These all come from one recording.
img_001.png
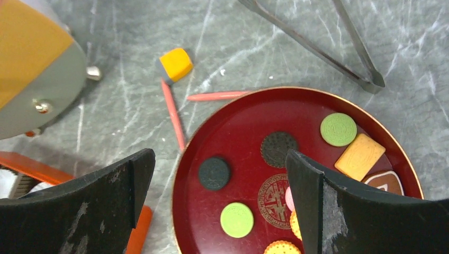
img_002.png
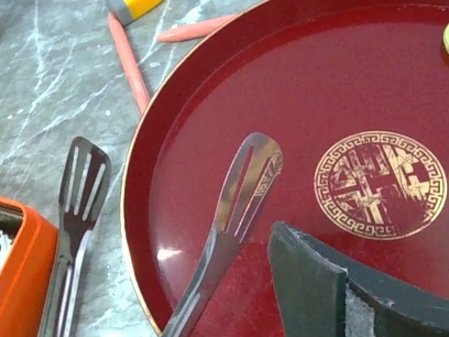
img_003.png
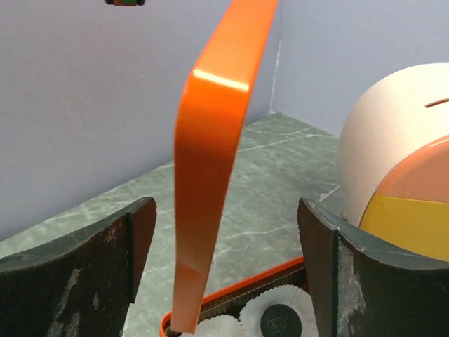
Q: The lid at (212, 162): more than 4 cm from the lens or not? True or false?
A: True.
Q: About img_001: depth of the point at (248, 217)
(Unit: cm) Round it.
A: 30 cm.
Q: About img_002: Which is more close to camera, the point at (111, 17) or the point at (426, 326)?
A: The point at (426, 326).
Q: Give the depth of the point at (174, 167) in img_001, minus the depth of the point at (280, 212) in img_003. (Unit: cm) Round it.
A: -15 cm.
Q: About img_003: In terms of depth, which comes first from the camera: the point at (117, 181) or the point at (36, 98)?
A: The point at (36, 98).
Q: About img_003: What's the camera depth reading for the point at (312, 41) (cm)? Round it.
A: 66 cm.
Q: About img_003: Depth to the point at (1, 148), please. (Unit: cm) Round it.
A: 43 cm.
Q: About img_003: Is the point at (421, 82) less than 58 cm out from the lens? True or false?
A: True.
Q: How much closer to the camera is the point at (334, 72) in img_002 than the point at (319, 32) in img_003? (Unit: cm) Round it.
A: 31 cm.
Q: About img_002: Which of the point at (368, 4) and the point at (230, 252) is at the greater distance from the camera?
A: The point at (368, 4).
